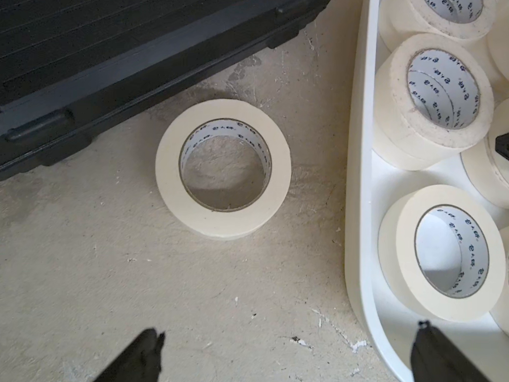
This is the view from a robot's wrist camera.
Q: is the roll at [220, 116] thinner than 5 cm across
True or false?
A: false
